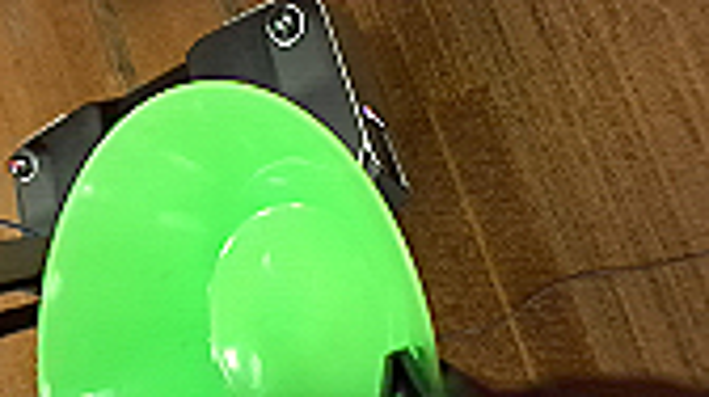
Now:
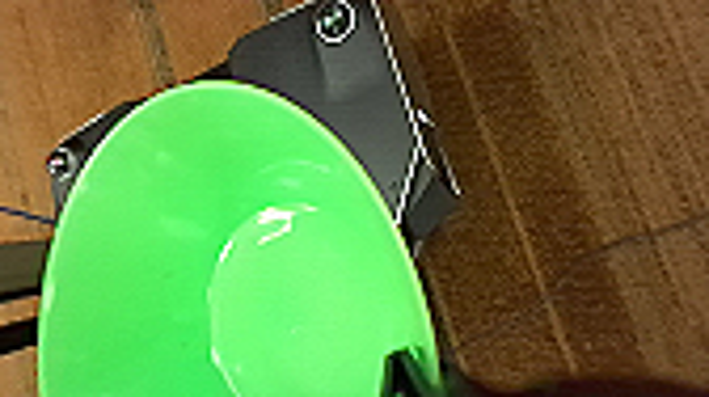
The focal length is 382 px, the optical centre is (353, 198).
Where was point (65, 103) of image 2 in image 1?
hidden
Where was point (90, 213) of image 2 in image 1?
moved
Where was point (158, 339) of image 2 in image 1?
moved
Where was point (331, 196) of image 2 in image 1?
moved
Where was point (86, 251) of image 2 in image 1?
moved
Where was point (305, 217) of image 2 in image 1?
moved
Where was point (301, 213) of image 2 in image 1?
moved
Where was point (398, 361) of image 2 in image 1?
on the gripper
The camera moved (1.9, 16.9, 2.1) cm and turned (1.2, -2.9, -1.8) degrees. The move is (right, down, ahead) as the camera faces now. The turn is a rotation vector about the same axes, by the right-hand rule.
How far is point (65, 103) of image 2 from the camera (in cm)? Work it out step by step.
Match in image 1: hidden, so can't triangulate
Depth ≈ 103.4 cm
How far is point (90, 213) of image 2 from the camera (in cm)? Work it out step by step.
Match in image 1: it moved, so can't triangulate
Depth ≈ 16.3 cm
